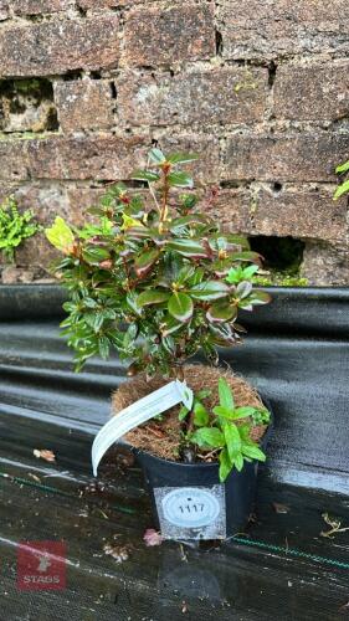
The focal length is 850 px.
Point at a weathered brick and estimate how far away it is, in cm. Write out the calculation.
Position in the image: (193, 97)
Opposite edges: (118, 101), (266, 93)
Size in the image = √((266 − 118)² + (101 − 93)²) = 148 px
Real size ≈ 21.6 cm
Distance from the camera = focal length × real size / size in the image = 850 × 21.6 / 148 = 124.1 cm
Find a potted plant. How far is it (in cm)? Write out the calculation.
Position in the image: (162, 327)
Opposite edges: (132, 178), (221, 535)
Size in the image = √((221 − 132)² + (535 − 178)²) = 368 px
Real size ≈ 43.4 cm
Distance from the camera = focal length × real size / size in the image = 850 × 43.4 / 368 = 100.2 cm
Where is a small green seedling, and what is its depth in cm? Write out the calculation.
Position in the image: (225, 430)
Opposite edges: (194, 400), (262, 461)
Size in the image = √((262 − 194)² + (461 − 400)²) = 91 px
Real size ≈ 11.0 cm
Distance from the camera = focal length × real size / size in the image = 850 × 11.0 / 91 = 102.7 cm
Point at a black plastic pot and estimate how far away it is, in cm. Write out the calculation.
Position in the image: (200, 496)
Opposite edges: (150, 494), (253, 496)
Size in the image = √((253 − 150)² + (496 − 494)²) = 103 px
Real size ≈ 13.0 cm
Distance from the camera = focal length × real size / size in the image = 850 × 13.0 / 103 = 107.3 cm
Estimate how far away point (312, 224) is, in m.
1.261
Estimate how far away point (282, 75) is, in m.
1.196
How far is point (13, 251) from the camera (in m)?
1.466
